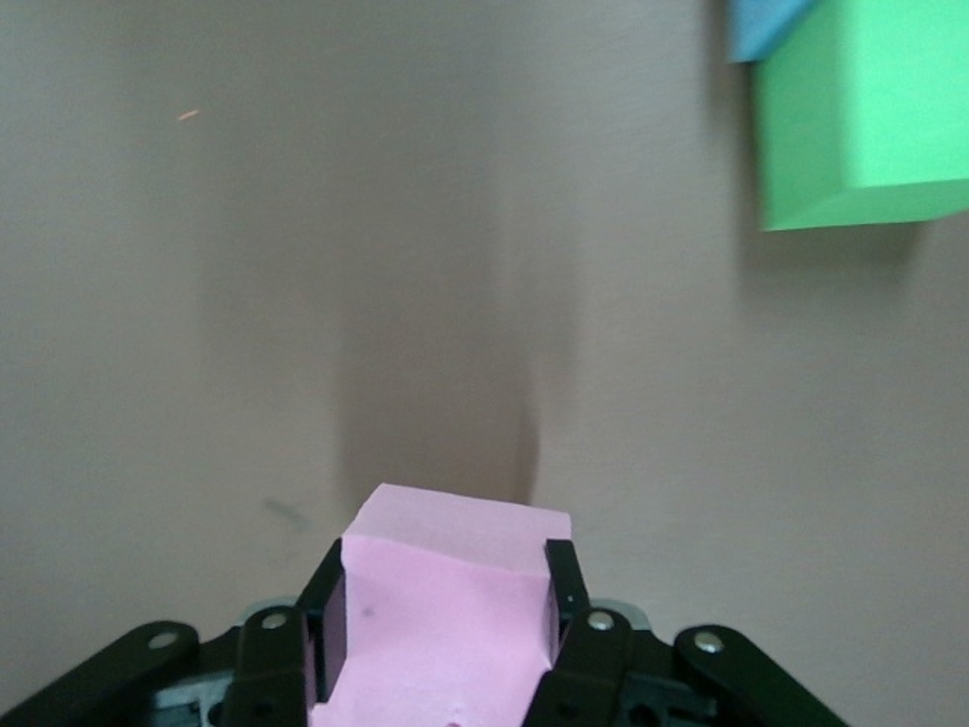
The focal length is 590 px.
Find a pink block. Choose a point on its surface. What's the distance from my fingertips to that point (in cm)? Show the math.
Where the fingertips would meet: at (452, 591), depth ≈ 16.4 cm
Pink block: at (448, 627), depth ≈ 13.4 cm
Forward = object depth − fingertip depth = 13.4 − 16.4 = -3.0 cm
Right of the fingertips ≈ 0.1 cm
Down from the fingertips ≈ -0.3 cm
Total distance = √(forward² + right² + down²) = √((-3.0)² + 0.1² + (-0.3)²) = 3.0 cm
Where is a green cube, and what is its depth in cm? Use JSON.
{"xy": [863, 94], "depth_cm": 16.0}
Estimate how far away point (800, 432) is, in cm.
22.4
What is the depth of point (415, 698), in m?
0.135
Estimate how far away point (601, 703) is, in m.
0.086
